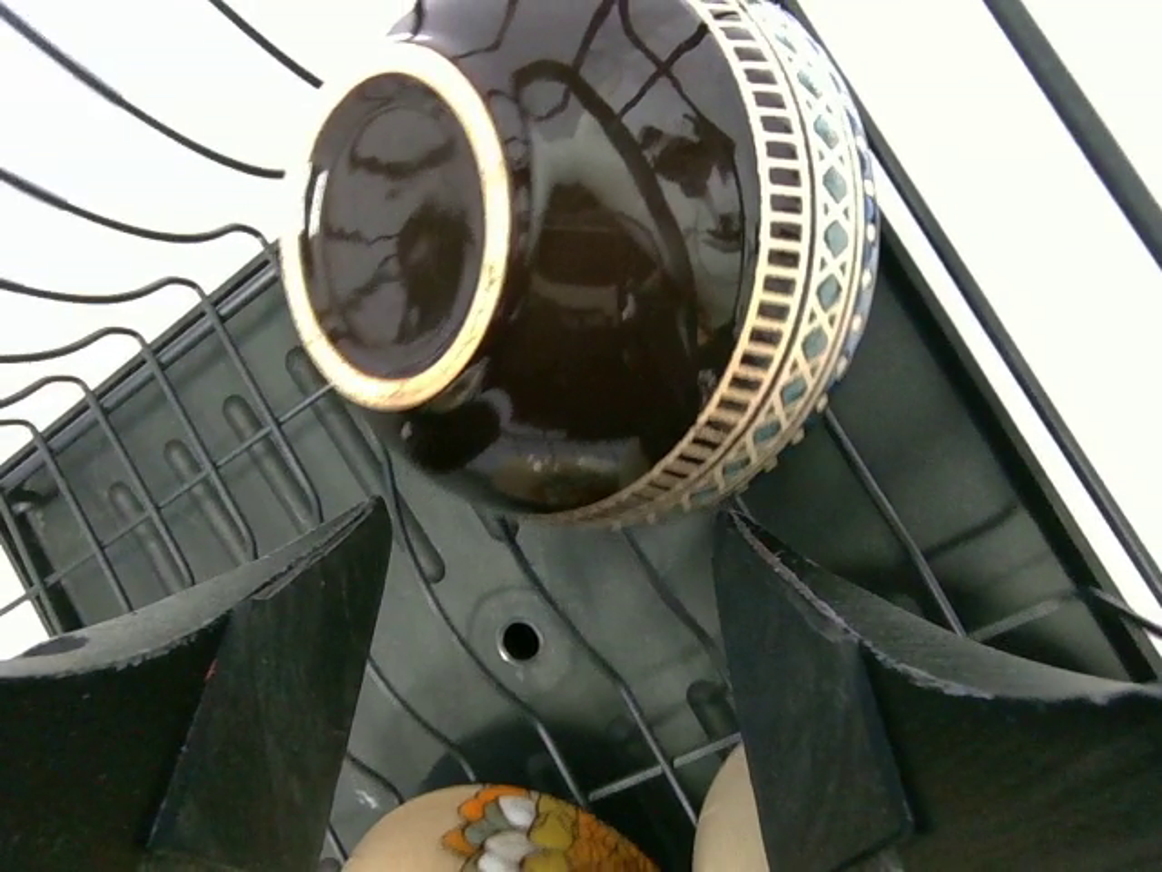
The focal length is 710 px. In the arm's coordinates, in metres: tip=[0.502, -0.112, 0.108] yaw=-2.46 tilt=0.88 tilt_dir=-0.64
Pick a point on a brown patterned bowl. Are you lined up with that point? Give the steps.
Brown patterned bowl: pixel (578, 246)
Where the gripper would land if lowered vertically: (619, 494)
Error right in the picture ≈ 0.020 m, after correcting for the viewing angle (in raw pixels, the point is left of the landing spot)
Error up in the picture ≈ 0.045 m
Picture right, in the arm's axes = (cos(yaw), sin(yaw)) = (cos(-2.46), sin(-2.46)) = (-0.777, -0.630)
Picture up, in the arm's axes = (-sin(yaw), cos(yaw)) = (0.630, -0.777)
Move = error right × picture right + error up × picture up = 0.020 × (-0.777, -0.630) + 0.045 × (0.630, -0.777) = (0.013, -0.048) m
Target = tip + move = (0.502, -0.112) + (0.013, -0.048) = (0.515, -0.160) m
Length of the move = √(0.013² + (-0.048)²) = 0.050 m
Lined up (within 0.02 m)? 0.050 ≥ 0.02, so no
